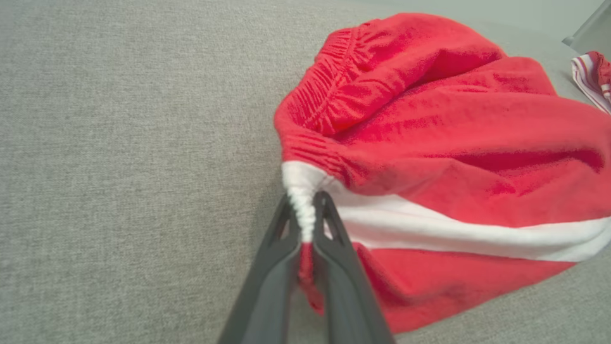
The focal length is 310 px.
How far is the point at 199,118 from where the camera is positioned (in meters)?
0.188

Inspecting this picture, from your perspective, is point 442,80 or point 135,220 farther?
point 442,80

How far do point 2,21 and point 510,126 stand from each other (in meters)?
0.333

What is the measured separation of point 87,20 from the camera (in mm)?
220

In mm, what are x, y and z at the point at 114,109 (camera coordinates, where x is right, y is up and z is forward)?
(-111, 37, 177)

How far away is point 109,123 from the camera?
6.69 inches

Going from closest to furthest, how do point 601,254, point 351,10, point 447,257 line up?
point 447,257 < point 601,254 < point 351,10

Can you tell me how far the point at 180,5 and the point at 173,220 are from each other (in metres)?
0.210

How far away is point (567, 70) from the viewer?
412 millimetres

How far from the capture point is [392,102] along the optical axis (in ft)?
0.570

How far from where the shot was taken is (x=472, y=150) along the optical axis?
0.161 m

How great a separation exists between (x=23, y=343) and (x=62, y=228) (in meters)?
0.047

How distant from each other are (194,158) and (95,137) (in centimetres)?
5.3

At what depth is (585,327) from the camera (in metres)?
0.183

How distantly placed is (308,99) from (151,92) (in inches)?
4.23

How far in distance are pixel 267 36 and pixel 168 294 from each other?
0.713 ft

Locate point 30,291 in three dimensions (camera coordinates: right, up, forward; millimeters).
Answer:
(-111, -48, 115)

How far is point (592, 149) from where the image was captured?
0.191 metres

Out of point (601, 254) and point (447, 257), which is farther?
point (601, 254)

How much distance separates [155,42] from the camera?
22.2cm

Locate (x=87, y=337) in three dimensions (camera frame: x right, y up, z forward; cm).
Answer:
(-8.6, -6.5, 11.3)

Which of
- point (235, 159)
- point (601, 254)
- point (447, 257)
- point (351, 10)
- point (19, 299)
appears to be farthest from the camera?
point (351, 10)

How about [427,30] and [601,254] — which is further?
[601,254]
